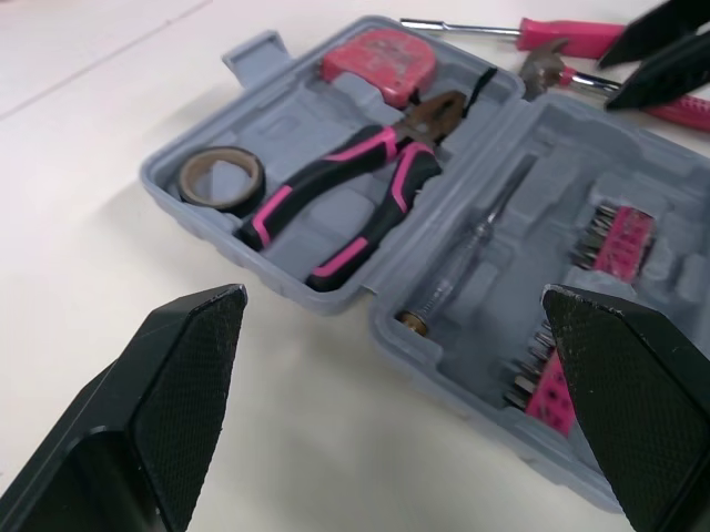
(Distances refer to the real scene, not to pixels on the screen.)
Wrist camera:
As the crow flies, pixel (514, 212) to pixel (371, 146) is 8 centimetres.
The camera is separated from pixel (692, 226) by 22 centimetres.
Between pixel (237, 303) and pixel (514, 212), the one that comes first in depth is pixel (237, 303).
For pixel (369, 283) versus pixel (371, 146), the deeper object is pixel (371, 146).
